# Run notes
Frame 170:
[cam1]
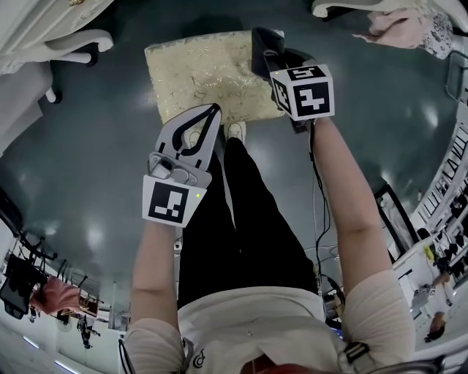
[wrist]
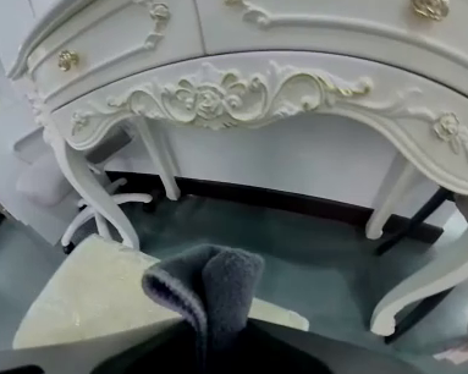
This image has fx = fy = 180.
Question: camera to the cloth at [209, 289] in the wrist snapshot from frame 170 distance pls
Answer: That's 8.5 centimeters.

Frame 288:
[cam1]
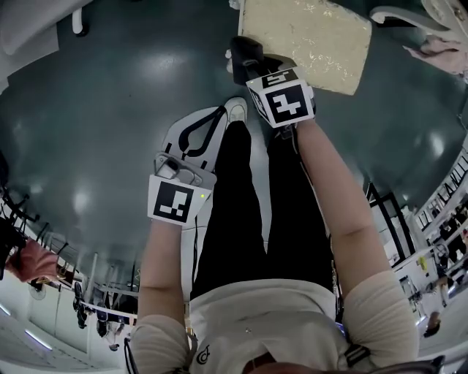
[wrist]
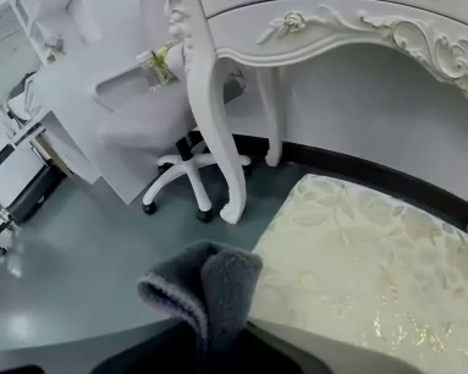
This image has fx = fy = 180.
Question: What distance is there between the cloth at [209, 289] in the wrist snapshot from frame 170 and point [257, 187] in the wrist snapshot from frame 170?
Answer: Somewhere around 74.6 centimeters.

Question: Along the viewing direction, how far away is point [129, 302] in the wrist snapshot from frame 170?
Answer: The camera is 15.3 centimeters from point [129, 302] in the wrist snapshot from frame 170.

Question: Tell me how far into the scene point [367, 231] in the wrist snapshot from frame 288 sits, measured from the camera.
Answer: 13.8 centimeters from the camera.

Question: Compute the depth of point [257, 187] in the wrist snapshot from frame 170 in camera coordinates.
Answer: About 82.0 centimeters from the camera.

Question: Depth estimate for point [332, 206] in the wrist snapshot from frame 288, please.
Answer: The camera is 16.2 centimeters from point [332, 206] in the wrist snapshot from frame 288.

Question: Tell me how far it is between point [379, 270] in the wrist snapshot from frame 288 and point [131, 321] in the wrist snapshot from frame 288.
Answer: Best guess: 76.8 centimeters.

